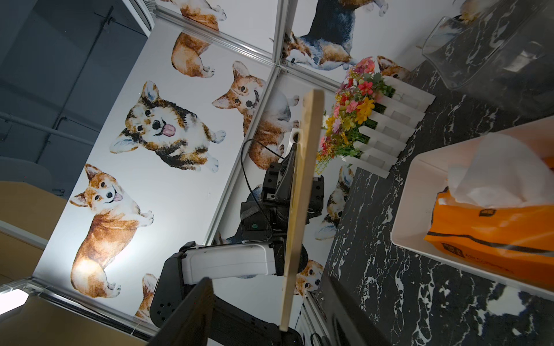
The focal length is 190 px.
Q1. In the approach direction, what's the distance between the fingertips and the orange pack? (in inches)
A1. 3.8 inches.

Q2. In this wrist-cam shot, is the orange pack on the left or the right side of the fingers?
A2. Right.

